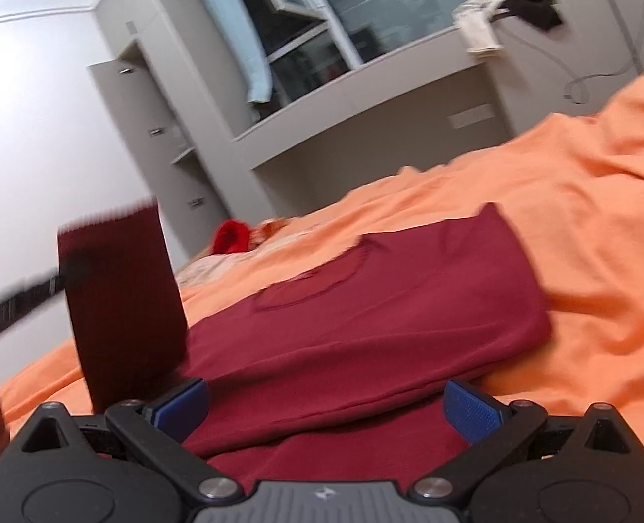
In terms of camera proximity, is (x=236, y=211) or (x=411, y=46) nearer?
(x=411, y=46)

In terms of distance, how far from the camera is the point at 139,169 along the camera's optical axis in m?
2.152

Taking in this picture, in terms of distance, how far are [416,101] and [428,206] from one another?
1.923 meters

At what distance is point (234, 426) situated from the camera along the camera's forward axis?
0.240m

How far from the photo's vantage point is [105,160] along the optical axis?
1953mm

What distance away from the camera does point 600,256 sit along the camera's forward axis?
0.212 metres

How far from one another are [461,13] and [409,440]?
195.6 centimetres

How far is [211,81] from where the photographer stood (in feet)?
6.805

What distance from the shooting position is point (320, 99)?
1.828 metres

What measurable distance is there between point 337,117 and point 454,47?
72.1 centimetres

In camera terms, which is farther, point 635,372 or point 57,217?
point 57,217

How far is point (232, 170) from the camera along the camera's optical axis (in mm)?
2198

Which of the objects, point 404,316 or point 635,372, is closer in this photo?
point 635,372

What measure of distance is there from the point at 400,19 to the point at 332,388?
2.745m

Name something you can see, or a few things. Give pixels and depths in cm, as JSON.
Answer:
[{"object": "orange sheet", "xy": [619, 256], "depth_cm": 20.6}]

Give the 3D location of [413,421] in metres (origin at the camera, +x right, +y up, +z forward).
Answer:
(0.052, -0.089, 0.186)

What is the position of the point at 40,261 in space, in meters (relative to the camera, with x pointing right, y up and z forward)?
(-1.482, 0.038, 1.508)

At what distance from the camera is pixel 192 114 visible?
2116 mm
